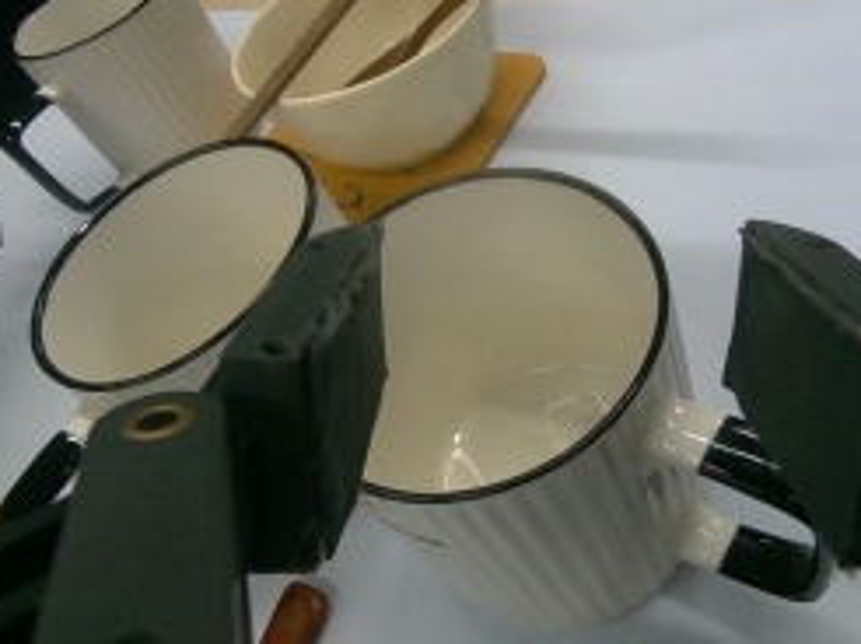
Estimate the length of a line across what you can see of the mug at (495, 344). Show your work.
Real size: about 11.8 cm
Edges: (414, 198), (638, 603)
Size in pixels = sqrt((638 - 414)^2 + (603 - 198)^2) = 463 px
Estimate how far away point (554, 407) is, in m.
0.244
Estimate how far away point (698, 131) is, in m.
0.319
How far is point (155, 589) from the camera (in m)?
0.049
